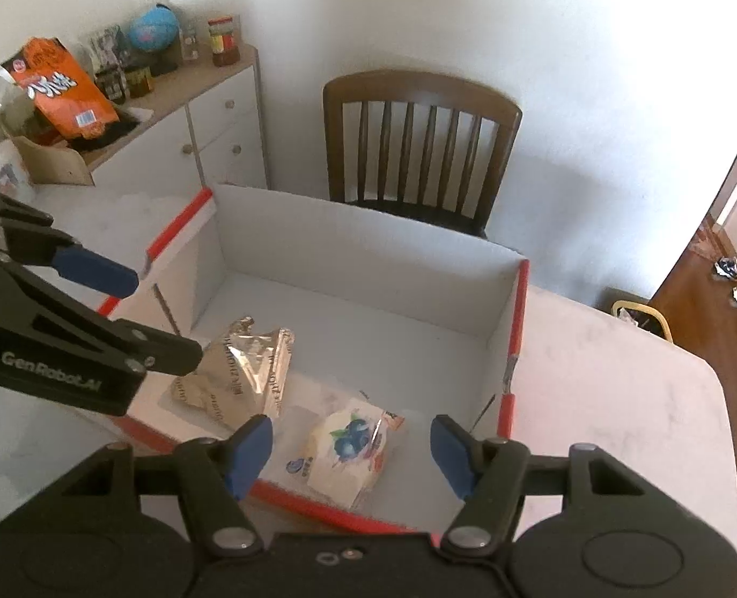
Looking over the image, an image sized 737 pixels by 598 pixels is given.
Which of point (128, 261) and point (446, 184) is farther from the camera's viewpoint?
point (446, 184)

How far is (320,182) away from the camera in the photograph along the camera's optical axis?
118.4 cm

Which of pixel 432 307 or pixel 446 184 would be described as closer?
pixel 432 307

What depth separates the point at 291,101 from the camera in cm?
99.6

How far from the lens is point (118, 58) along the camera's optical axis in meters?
0.756

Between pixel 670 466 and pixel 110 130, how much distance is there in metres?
0.908

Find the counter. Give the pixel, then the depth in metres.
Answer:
(604, 360), 0.352 metres

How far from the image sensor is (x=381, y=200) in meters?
1.048

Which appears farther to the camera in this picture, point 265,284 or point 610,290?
point 610,290

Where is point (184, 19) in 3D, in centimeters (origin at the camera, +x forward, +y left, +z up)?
(83.7, 50.5, 80.9)

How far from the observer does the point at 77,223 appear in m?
0.465

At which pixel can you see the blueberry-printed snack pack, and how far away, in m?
[349, 451], 0.239 m

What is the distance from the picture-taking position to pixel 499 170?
0.897m

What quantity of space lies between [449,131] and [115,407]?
952mm

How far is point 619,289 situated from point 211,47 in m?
1.370

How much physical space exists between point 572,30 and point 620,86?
168 millimetres

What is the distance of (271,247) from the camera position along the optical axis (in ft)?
1.178

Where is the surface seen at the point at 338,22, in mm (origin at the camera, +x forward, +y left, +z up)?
(800, 64, 675)

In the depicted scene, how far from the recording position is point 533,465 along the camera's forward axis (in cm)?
8.2
